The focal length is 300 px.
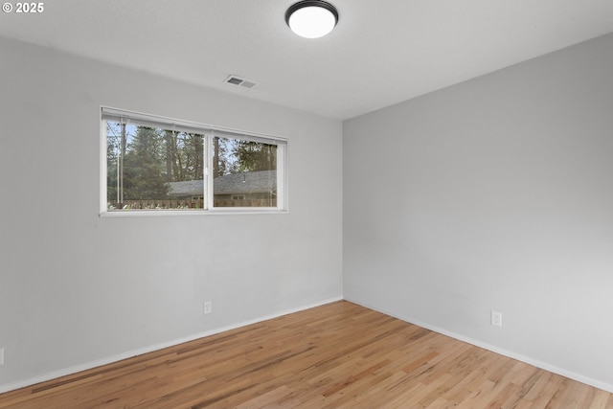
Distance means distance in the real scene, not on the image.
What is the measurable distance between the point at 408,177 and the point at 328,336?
1920 mm

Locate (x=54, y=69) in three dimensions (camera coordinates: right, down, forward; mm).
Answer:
(-1917, -1026, 2279)

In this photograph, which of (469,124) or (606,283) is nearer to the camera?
(606,283)

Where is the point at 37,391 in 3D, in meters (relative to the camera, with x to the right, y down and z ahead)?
(-1.89, 1.31, 2.11)

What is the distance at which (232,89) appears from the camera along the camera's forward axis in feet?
10.1

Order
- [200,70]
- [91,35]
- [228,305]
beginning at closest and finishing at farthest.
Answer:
[91,35] → [200,70] → [228,305]

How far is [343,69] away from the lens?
2.65 meters

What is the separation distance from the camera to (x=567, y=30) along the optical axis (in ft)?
6.75

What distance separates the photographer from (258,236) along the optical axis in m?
3.38

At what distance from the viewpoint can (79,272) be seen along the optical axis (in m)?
2.38

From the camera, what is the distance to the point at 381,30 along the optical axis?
2.06 m

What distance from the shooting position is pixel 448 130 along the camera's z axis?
9.94ft

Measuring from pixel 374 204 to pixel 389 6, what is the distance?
90.8 inches

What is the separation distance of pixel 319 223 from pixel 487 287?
77.9 inches

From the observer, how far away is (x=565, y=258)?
7.57 ft

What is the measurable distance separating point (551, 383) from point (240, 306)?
8.93 feet

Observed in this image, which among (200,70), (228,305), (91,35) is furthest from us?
(228,305)

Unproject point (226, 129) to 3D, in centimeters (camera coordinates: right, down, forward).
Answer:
(-84, -79, 317)

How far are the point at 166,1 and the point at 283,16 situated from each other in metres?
0.69

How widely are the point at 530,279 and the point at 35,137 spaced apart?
402 cm

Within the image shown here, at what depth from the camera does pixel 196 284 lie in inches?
116

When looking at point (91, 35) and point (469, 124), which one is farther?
point (469, 124)

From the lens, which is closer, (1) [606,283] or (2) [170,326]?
(1) [606,283]
